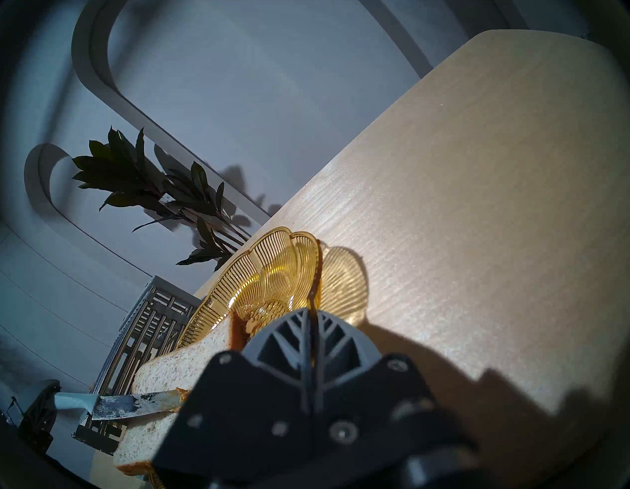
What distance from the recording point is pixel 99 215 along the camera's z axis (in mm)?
1743

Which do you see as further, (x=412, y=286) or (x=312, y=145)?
(x=312, y=145)

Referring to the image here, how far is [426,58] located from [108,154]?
1843 millimetres

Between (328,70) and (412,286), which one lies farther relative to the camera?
(328,70)

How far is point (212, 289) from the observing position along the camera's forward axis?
0.226m

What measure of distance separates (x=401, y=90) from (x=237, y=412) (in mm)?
1521

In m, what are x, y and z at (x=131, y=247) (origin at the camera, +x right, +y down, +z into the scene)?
(-1.598, 0.024, 1.942)

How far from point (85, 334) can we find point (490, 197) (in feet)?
9.198

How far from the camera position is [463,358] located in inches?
3.41

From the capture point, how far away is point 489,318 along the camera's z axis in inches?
3.45

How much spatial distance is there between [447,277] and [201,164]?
174.2 cm

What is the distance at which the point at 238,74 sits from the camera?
1.282 metres

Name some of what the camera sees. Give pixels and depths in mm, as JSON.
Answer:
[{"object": "knife", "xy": [134, 407], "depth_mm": 163}]

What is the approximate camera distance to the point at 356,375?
2.71 inches

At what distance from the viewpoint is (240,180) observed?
167.1 centimetres

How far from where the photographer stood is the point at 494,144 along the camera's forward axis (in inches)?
5.23

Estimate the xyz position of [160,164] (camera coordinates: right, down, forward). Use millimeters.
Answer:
(-937, -489, 1372)

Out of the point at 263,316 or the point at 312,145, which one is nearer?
the point at 263,316
